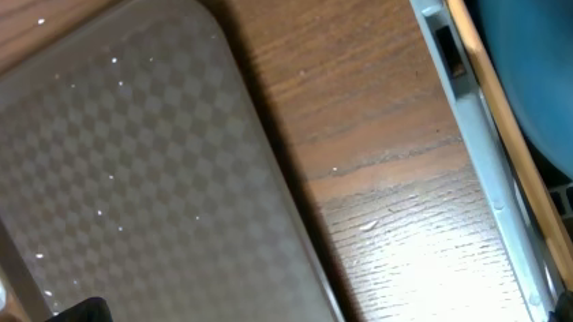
point (12, 289) to point (268, 154) depth separation (inches): 5.4
point (469, 195) to point (536, 49) depth separation (inches): 4.3
point (333, 288) to point (465, 206) depth separation (inches): 2.0
distance point (469, 195) to point (360, 40) (inches): 4.3
point (360, 40) camera depth (inches): 9.9
distance from point (536, 49) to point (268, 154) (inches): 7.1
point (333, 288)–point (465, 206) distance (inches): 4.3
